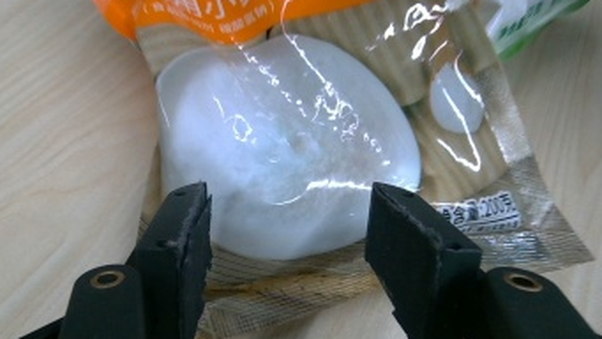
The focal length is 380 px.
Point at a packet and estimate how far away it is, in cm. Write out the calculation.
Position in the image: (332, 87)
Endpoints: (156, 157), (505, 84)
Apparent size = √((505 - 156)² + (157 - 84)²) = 357 px
Actual size ≈ 12.7 cm
Depth = focal length × actual size / apparent size = 380 × 12.7 / 357 = 13.5 cm
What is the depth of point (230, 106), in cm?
12.6
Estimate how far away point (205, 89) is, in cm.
12.5
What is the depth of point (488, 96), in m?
0.139
